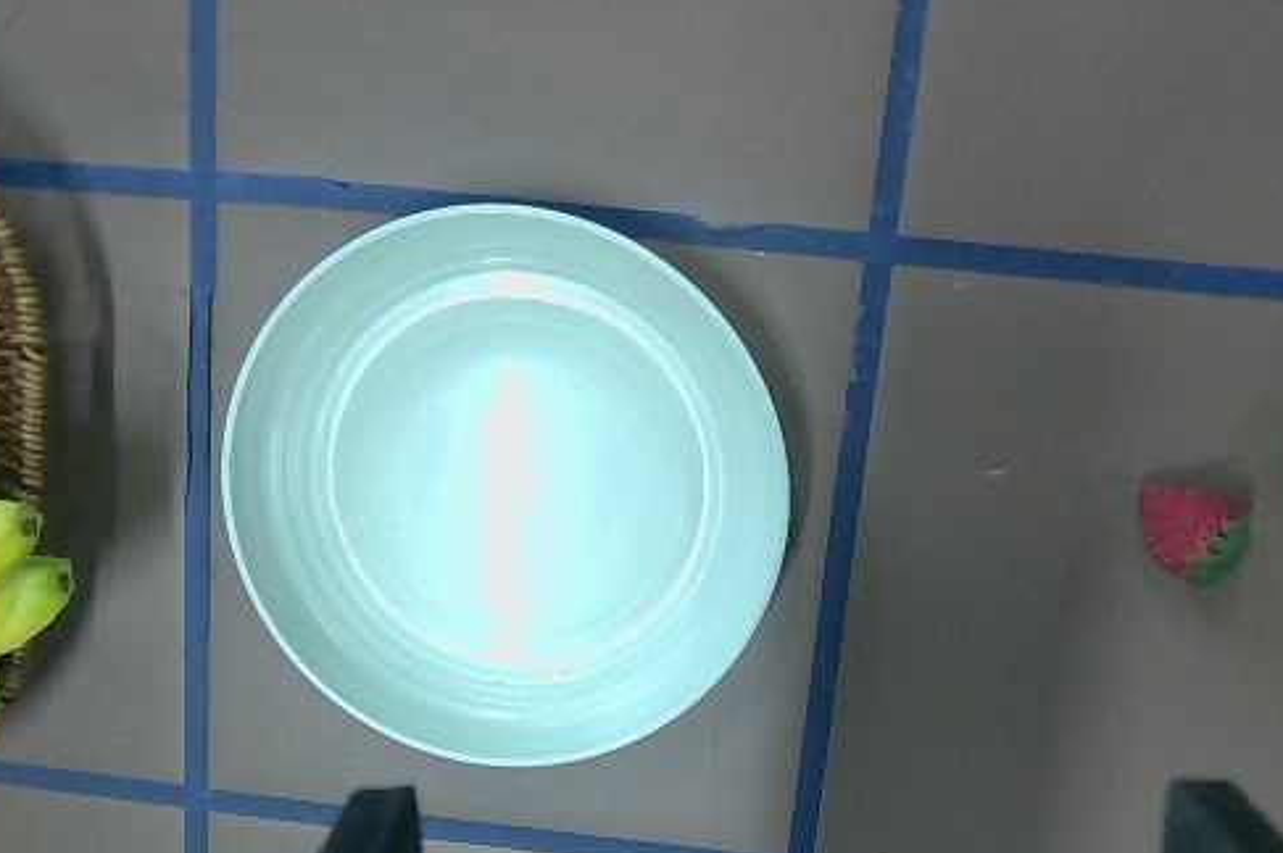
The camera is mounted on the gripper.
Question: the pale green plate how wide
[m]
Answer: 0.196 metres

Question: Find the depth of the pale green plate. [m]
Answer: 0.442 metres

